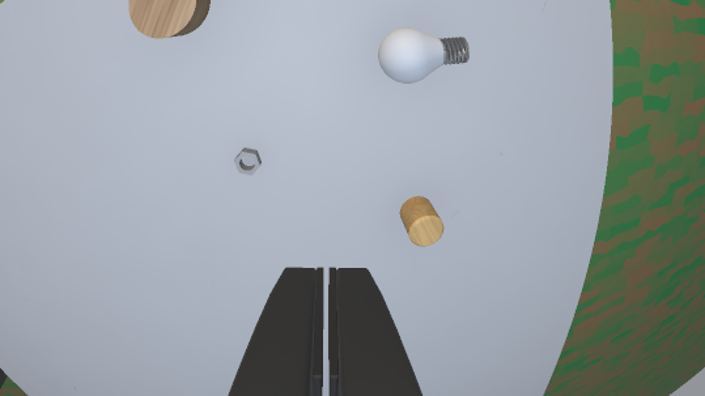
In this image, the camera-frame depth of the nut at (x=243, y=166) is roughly 19.0 cm.
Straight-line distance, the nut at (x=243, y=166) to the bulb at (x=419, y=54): 11.1 cm.
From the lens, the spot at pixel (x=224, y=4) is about 15.1 cm away.
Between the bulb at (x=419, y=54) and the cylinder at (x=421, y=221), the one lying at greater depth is the cylinder.
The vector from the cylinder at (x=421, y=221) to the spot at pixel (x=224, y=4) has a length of 15.6 cm.
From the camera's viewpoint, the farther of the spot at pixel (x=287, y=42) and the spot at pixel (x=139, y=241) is the spot at pixel (x=139, y=241).
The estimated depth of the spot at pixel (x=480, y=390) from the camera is 34.5 cm.
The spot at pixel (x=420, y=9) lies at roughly 16.3 cm from the camera.
